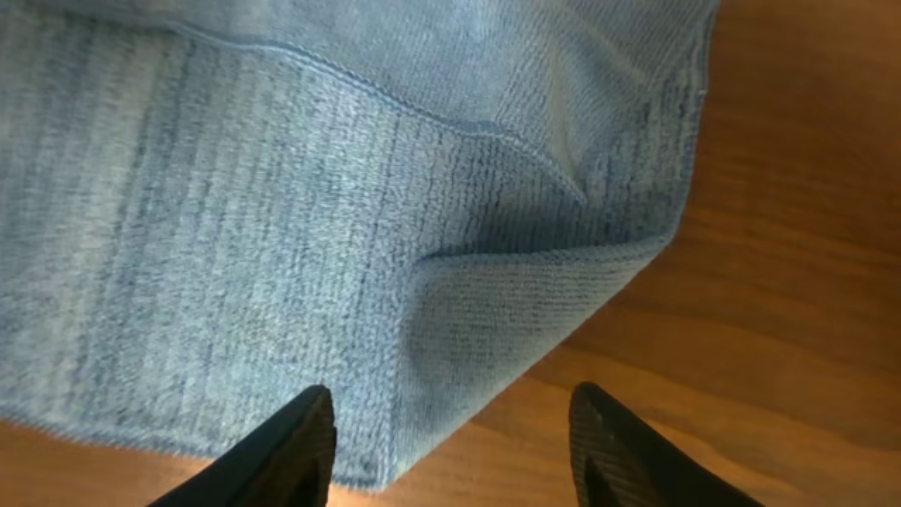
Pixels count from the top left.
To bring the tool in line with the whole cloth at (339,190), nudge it left.
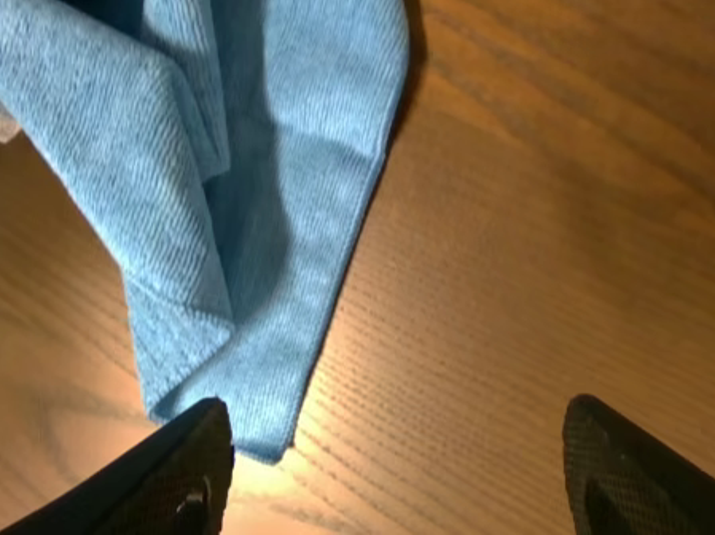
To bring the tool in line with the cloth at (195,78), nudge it left.
